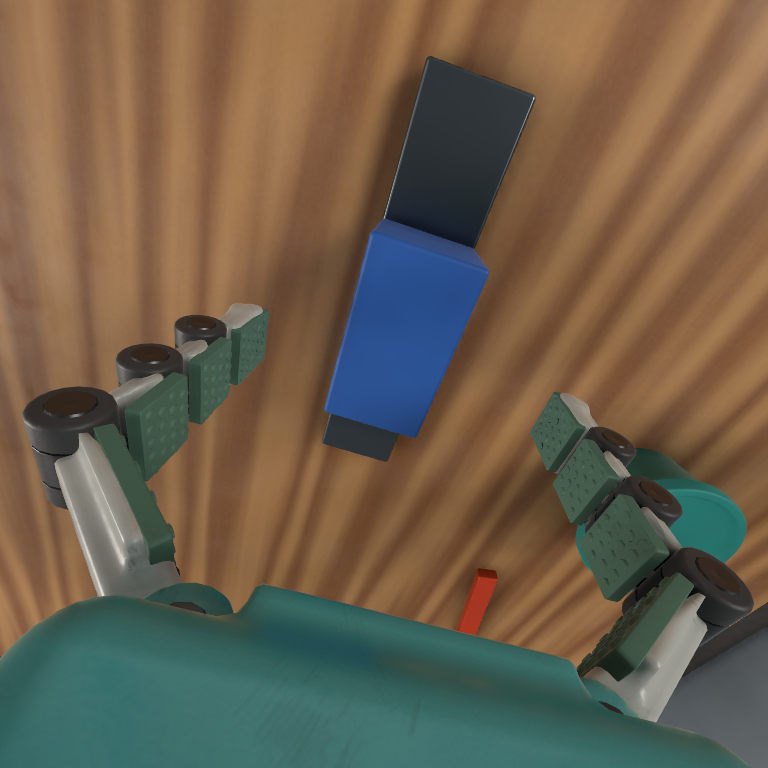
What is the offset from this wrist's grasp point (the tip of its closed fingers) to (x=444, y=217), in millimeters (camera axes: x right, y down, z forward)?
(21, -79, 32)

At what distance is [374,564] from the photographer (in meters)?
0.350

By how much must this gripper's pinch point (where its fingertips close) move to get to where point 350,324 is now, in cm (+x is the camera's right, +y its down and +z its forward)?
(-2.4, -2.2, 1.1)

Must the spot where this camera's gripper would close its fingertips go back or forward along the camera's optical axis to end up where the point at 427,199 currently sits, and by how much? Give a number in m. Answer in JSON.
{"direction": "forward", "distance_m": 0.029}

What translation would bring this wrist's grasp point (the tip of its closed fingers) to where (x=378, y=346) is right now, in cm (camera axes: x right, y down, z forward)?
(-1.2, -1.3, 1.5)

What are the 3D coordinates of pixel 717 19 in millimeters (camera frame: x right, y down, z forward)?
(137, -150, 151)

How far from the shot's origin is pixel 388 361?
168mm

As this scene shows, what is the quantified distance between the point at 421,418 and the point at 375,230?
89 mm

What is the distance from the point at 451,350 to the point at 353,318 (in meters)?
0.045

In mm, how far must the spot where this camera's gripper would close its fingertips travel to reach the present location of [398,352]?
19

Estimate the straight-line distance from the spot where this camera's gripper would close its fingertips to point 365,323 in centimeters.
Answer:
3.0

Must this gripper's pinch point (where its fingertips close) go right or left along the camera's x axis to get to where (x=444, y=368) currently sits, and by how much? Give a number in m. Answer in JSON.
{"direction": "right", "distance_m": 0.018}

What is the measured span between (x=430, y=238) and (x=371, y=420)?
9.2cm

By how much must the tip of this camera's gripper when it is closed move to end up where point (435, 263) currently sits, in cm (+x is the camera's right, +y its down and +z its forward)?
(1.1, -4.4, -0.5)

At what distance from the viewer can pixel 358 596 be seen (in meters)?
0.379

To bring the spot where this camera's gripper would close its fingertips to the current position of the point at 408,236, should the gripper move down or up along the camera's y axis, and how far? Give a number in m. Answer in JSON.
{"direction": "up", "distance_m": 0.059}

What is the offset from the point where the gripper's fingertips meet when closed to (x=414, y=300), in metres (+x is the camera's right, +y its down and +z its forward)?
(0.003, -0.031, 0.003)

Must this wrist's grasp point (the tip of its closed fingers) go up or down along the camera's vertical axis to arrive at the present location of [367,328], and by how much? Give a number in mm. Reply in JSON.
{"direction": "up", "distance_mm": 20}

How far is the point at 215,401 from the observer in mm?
114

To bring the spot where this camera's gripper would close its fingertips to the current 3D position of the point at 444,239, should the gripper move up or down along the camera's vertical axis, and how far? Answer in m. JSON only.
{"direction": "up", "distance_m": 0.068}
